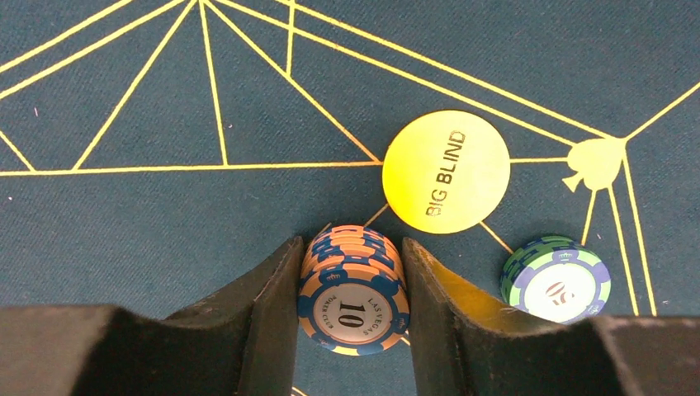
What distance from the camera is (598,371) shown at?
3.6 centimetres

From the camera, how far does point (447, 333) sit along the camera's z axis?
0.262ft

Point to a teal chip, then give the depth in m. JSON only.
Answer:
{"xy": [556, 278], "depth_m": 0.139}

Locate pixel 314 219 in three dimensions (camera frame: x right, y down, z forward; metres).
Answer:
(-0.017, 0.007, 0.145)

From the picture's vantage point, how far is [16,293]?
0.158 metres

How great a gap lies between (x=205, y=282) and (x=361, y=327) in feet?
0.245

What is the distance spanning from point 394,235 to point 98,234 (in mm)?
123

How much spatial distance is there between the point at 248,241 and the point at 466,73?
0.106 m

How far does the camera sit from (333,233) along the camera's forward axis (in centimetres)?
13.8

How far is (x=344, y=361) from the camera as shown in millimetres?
171

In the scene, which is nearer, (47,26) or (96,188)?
(47,26)

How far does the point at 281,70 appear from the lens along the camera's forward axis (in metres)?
0.125

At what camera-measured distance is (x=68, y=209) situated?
5.66 inches

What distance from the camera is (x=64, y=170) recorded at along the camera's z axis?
0.453ft

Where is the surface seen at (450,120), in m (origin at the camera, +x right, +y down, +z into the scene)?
(0.034, -0.029, 0.129)

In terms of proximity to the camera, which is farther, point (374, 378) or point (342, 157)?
point (374, 378)

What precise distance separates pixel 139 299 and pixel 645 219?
21.8cm

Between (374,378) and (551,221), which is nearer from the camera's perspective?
(551,221)
